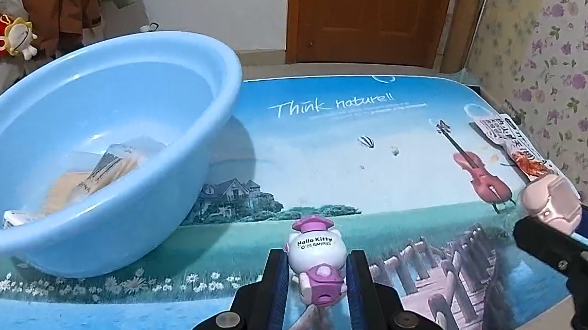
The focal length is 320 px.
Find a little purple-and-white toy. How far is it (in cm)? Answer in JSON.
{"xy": [316, 251], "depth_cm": 11.8}
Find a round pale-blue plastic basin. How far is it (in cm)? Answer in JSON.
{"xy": [170, 89], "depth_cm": 26.5}
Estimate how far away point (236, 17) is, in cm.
141.9
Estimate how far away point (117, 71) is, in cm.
25.9
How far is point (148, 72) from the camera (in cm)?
26.4
